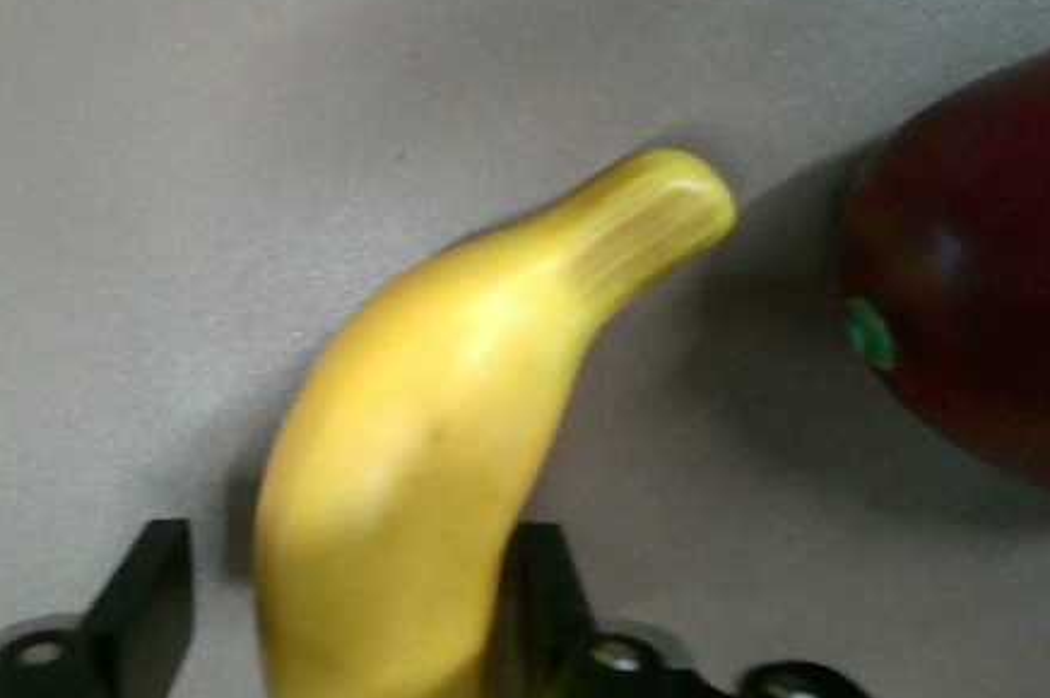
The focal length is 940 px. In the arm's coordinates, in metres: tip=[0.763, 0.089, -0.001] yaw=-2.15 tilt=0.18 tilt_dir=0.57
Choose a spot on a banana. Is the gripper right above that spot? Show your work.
Banana: at (420, 427)
Where the gripper would land: (351, 598)
Error right in the image ~ 0.018 m
Error up in the image ~ 0.037 m
Image right, in the arm's axes = (cos(yaw), sin(yaw)) = (cos(-2.15), sin(-2.15)) = (-0.547, -0.837)
Image up, in the arm's axes = (-sin(yaw), cos(yaw)) = (0.837, -0.547)
Move = error right * image right + error up * image up = 0.018 * (-0.547, -0.837) + 0.037 * (0.837, -0.547) = (0.021, -0.035) m
Goal = tip + move = (0.763, 0.089) + (0.021, -0.035) = (0.784, 0.054) m
Length of the move = sqrt(0.021**2 + (-0.035)**2) = 0.041 m
Lined up (within 0.02 m)? 0.041 >= 0.02, so no
